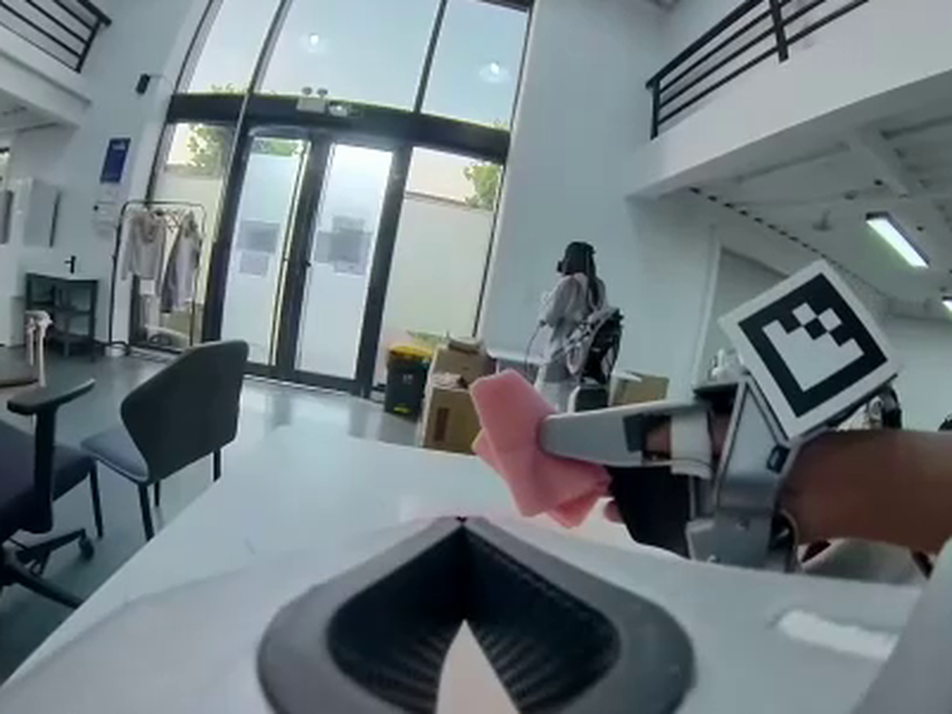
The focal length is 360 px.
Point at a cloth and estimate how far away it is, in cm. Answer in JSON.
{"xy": [530, 442], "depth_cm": 21.9}
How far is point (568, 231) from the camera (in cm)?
298.1
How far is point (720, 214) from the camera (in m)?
3.09
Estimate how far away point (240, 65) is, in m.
2.70
